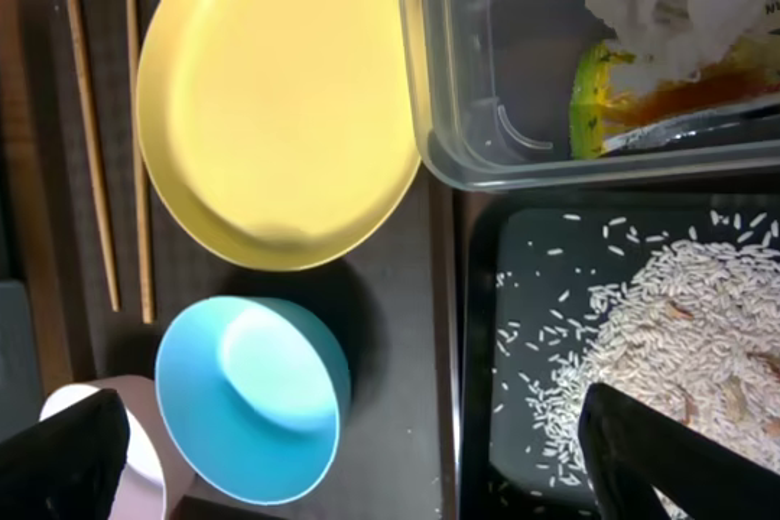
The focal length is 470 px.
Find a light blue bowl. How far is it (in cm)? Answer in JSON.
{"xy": [253, 383], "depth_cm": 30.9}
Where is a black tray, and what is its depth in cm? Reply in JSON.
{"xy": [660, 211], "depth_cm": 20.8}
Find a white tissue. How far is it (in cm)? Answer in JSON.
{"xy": [681, 33], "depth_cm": 15.9}
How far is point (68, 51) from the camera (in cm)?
33.3
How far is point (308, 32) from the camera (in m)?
0.259
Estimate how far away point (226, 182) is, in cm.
29.5
